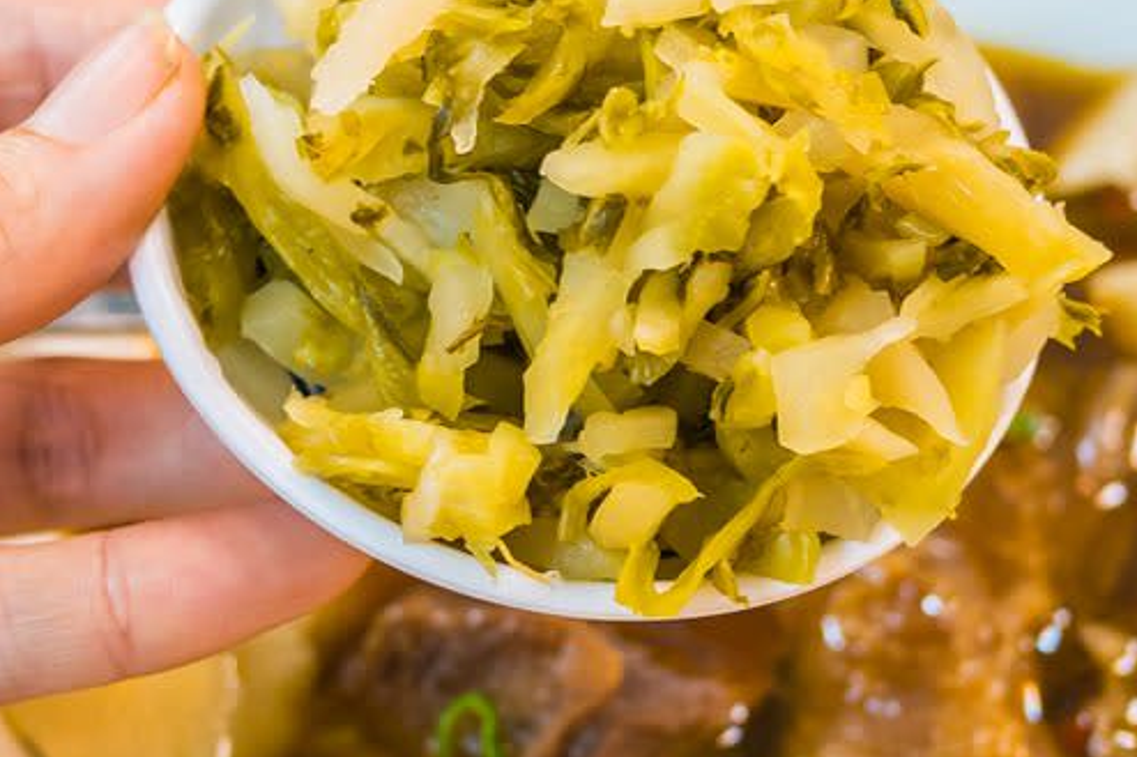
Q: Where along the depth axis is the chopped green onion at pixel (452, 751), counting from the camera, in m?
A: 0.28 m
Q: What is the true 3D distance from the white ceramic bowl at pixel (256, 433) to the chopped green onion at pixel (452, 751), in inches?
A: 3 in
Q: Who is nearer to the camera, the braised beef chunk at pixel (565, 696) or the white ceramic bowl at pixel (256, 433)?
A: the white ceramic bowl
